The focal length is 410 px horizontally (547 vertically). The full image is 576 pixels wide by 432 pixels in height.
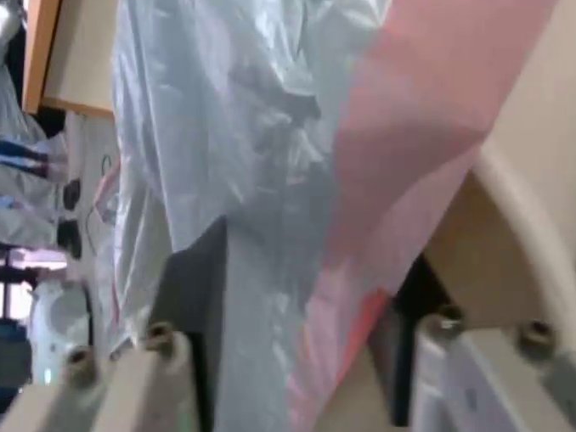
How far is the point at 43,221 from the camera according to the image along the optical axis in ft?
7.266

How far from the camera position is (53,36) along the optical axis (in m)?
0.349

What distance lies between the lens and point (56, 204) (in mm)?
2296

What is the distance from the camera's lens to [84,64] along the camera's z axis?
1.278ft

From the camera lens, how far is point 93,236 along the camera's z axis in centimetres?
198.3

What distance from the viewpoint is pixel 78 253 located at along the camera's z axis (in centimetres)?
216.7

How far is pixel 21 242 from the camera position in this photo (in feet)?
6.989

